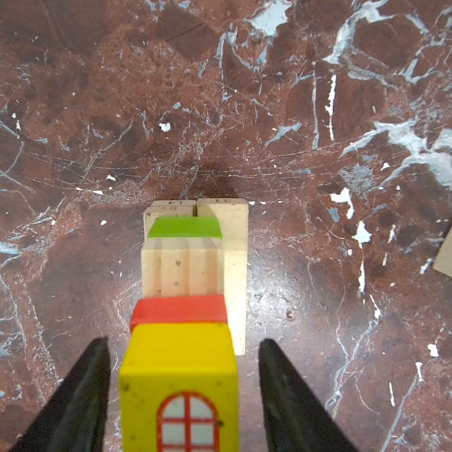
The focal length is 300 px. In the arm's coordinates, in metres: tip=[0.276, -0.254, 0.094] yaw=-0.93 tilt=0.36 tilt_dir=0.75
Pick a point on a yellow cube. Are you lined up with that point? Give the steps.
Yellow cube: at (178, 391)
Spot straight below the gripper: (184, 361)
Offset right in the image: about -0.002 m
Offset up in the image: about 0.008 m (as if seen from straight overhead; perspective puts the point's pixel below the landing spot)
Image right, in the arm's axes = (cos(yaw), sin(yaw)) = (cos(-0.93), sin(-0.93)) = (0.598, -0.802)
Image up, in the arm's axes = (-sin(yaw), cos(yaw)) = (0.802, 0.598)
Move = offset right * image right + offset up * image up = -0.002 * (0.598, -0.802) + 0.008 * (0.802, 0.598) = (0.005, 0.006) m
New position = tip + move = (0.276, -0.254) + (0.005, 0.006) = (0.281, -0.248) m
Length of the move = sqrt(0.005^2 + 0.006^2) = 0.008 m
Lined up (within 0.02 m)? 0.008 < 0.02, so yes
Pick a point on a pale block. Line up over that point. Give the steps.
Pale block: at (229, 210)
Spot straight below the gripper: (184, 361)
Offset right in the image: about 0.019 m
Offset up in the image: about 0.035 m
Image right, in the arm's axes = (cos(yaw), sin(yaw)) = (cos(-0.93), sin(-0.93)) = (0.598, -0.802)
Image up, in the arm's axes = (-sin(yaw), cos(yaw)) = (0.802, 0.598)
Move = offset right * image right + offset up * image up = 0.019 * (0.598, -0.802) + 0.035 * (0.802, 0.598) = (0.039, 0.006) m
New position = tip + move = (0.276, -0.254) + (0.039, 0.006) = (0.315, -0.248) m
Length of the move = sqrt(0.039^2 + 0.006^2) = 0.039 m
Lined up before moving (within 0.02 m)? 0.039 >= 0.02, so no
